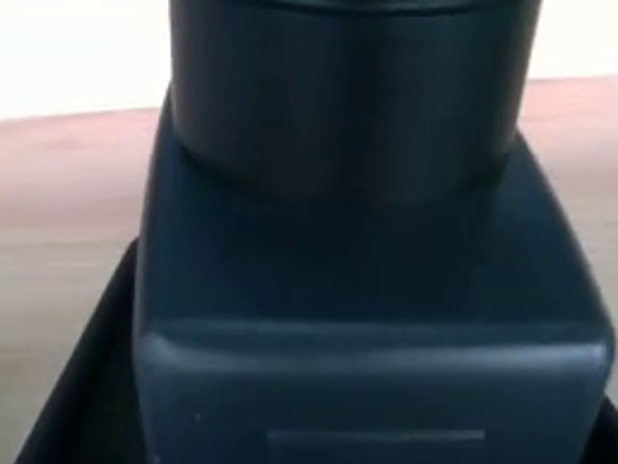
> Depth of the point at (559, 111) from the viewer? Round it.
Around 16 in.
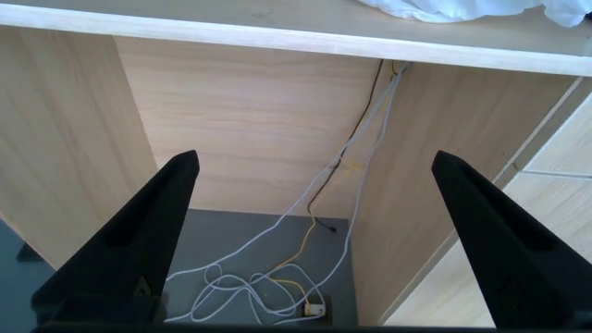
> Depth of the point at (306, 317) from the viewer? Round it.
Around 41 in.
